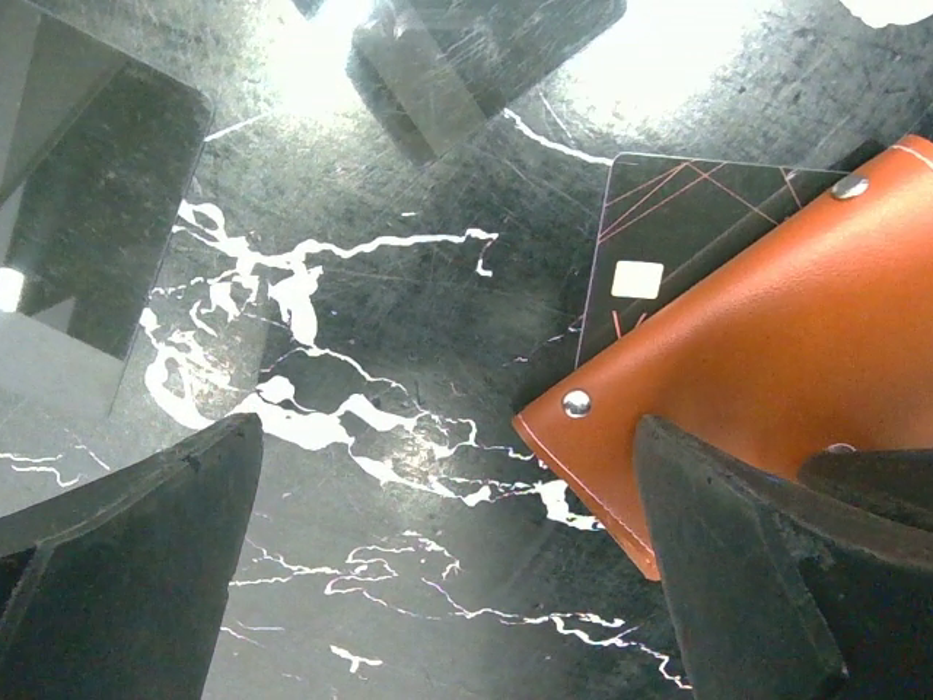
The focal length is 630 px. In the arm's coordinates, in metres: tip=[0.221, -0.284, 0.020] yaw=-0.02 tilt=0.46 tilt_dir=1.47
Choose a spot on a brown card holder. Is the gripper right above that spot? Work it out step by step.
Brown card holder: at (869, 339)
Going straight down, the gripper lands at: (441, 411)
Error right in the image ≈ 0.088 m
Error up in the image ≈ 0.027 m
Image right, in the arm's axes = (cos(yaw), sin(yaw)) = (cos(-0.02), sin(-0.02)) = (1.000, -0.020)
Image up, in the arm's axes = (-sin(yaw), cos(yaw)) = (0.020, 1.000)
Move = error right * image right + error up * image up = 0.088 * (1.000, -0.020) + 0.027 * (0.020, 1.000) = (0.089, 0.025) m
Goal = tip + move = (0.221, -0.284) + (0.089, 0.025) = (0.310, -0.259) m
Length of the move = sqrt(0.089^2 + 0.025^2) = 0.092 m
Lined up (within 0.02 m)? 0.092 >= 0.02, so no
